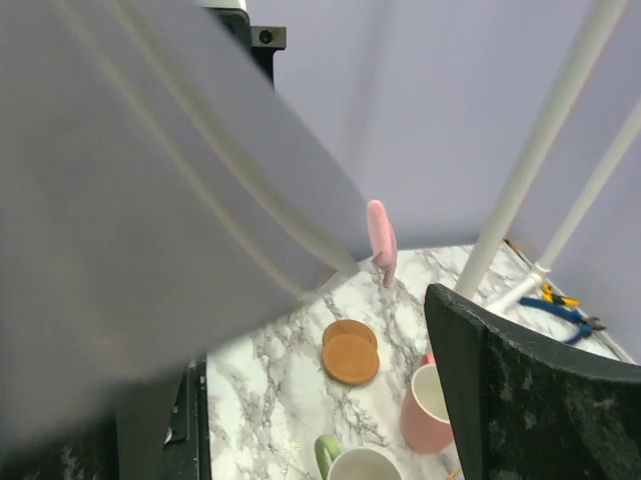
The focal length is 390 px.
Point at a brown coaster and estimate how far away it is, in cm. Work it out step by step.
Pixel: (351, 359)
Opposite edges: (323, 359), (378, 359)
Apparent size = 378 - 323 = 55 px
Actual size ≈ 8.7 cm
Distance = focal length × actual size / apparent size = 390 × 8.7 / 55 = 61.7 cm
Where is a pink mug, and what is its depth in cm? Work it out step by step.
Pixel: (426, 429)
Opposite edges: (413, 375), (431, 452)
Apparent size = √((431 - 413)² + (452 - 375)²) = 79 px
Actual size ≈ 10.5 cm
Distance = focal length × actual size / apparent size = 390 × 10.5 / 79 = 51.8 cm
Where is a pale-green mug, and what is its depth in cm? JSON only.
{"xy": [357, 464], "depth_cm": 42.9}
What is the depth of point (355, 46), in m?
0.619
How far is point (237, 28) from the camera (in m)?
0.164
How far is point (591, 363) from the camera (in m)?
0.072
